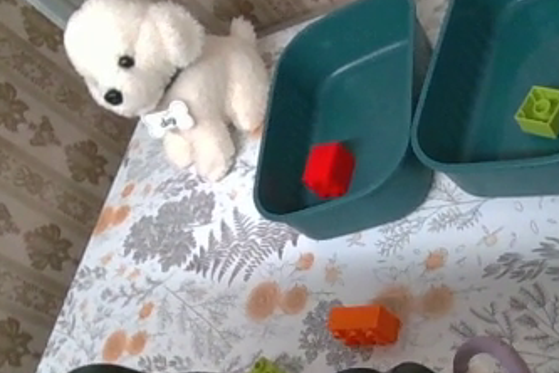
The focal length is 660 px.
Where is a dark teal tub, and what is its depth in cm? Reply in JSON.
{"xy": [551, 7], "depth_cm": 58.2}
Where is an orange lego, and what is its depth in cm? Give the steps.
Position in the image: (360, 326)
Edges: (328, 327), (400, 324)
Size in pixels = sqrt((400 - 328)**2 + (327 - 324)**2) = 72 px
True size ~ 5.7 cm
Depth = focal length * true size / size in pixels = 660 * 5.7 / 72 = 52.2 cm
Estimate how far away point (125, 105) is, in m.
0.665
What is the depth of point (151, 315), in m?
0.722
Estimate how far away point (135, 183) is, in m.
0.877
